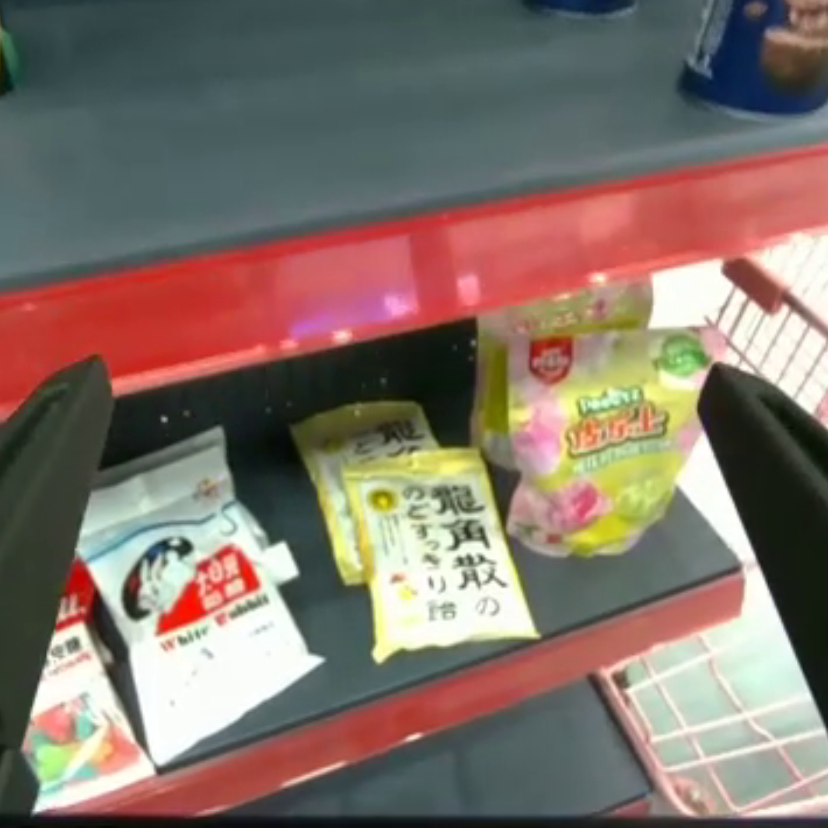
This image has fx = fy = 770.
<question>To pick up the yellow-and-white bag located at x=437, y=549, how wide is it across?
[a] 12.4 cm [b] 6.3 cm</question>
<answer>a</answer>
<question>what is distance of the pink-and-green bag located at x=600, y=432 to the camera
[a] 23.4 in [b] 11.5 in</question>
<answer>a</answer>
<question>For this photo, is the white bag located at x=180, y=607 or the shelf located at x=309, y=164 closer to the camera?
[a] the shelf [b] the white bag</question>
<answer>a</answer>
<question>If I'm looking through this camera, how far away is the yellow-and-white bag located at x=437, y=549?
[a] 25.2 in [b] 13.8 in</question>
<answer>a</answer>
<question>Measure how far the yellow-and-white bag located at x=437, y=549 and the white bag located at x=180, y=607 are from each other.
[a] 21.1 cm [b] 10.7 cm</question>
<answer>a</answer>
